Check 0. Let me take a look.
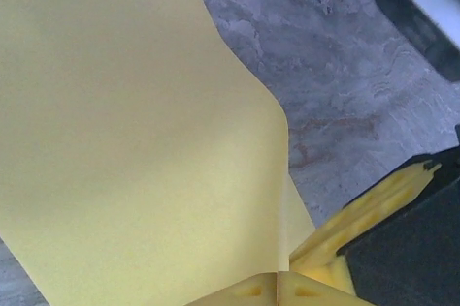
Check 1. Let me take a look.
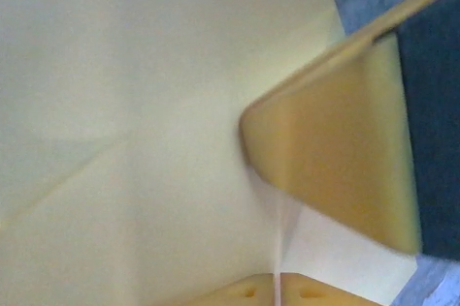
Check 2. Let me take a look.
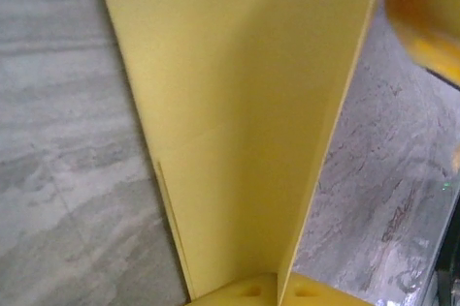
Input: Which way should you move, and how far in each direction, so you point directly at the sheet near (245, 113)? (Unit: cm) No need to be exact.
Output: 1 to the left / 4 up
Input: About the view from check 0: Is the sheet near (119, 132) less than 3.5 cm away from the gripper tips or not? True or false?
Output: false
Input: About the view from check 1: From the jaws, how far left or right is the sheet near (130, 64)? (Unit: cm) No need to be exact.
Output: 3 to the left
